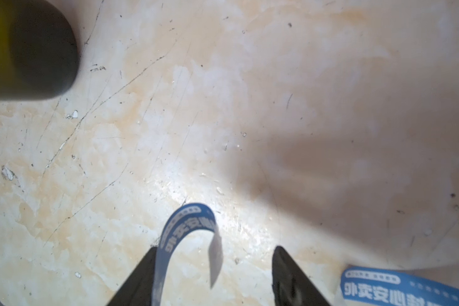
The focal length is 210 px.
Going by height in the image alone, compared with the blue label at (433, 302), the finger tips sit higher.
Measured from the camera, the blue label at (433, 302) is 4 inches away.
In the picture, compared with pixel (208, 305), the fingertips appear higher.
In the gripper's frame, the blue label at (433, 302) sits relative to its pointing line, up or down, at 1 inch down.
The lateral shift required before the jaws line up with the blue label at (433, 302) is 4 inches right.
